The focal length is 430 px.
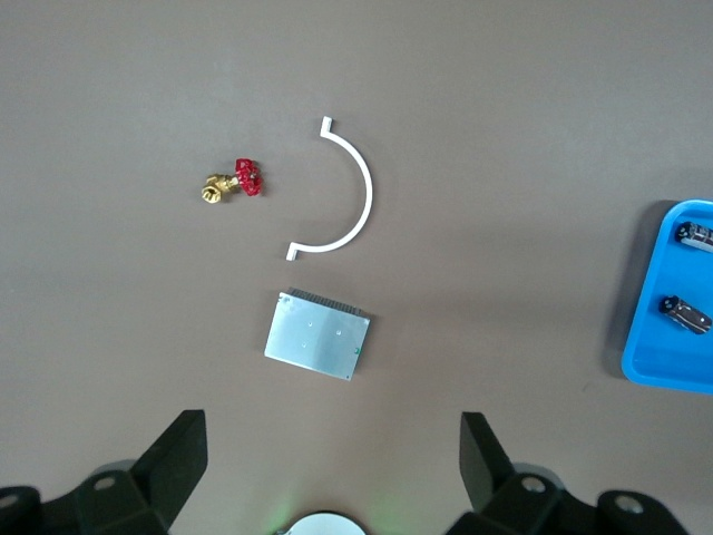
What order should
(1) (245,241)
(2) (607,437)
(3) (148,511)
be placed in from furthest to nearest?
(2) (607,437) > (1) (245,241) > (3) (148,511)

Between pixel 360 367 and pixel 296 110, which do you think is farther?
pixel 360 367

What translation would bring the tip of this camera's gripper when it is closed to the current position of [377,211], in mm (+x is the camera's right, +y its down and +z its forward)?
(34, -147, 437)

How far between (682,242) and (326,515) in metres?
0.666

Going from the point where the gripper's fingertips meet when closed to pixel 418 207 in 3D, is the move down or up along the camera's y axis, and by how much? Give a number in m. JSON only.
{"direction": "up", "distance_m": 0.151}

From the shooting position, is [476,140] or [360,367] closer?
[476,140]

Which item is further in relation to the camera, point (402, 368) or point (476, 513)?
point (402, 368)

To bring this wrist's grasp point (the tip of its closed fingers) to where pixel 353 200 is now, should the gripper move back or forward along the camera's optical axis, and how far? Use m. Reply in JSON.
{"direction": "forward", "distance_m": 0.435}

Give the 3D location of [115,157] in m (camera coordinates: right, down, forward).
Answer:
(-0.342, -0.160, 0.599)

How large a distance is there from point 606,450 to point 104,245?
826 millimetres

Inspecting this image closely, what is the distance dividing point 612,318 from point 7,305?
2.973 ft

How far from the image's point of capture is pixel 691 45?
54.0cm

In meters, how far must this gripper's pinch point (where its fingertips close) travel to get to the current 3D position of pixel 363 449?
0.567

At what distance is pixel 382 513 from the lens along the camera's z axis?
2.337 ft

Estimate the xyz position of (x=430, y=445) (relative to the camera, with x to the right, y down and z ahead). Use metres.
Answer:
(0.111, 0.273, 0.680)

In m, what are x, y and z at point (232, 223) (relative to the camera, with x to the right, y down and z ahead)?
(-0.182, -0.069, 0.614)

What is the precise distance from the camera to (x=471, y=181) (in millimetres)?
587

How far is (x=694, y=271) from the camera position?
59.9 cm

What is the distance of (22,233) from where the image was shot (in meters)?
0.628

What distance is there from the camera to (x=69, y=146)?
59.8 centimetres

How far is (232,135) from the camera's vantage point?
587 millimetres

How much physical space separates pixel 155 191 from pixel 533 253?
1.772 feet

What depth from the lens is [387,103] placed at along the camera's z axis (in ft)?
1.868

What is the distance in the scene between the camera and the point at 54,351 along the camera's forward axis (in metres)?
0.669

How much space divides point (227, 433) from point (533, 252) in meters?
0.544

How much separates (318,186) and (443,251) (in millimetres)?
198

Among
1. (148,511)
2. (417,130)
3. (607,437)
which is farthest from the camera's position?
(607,437)
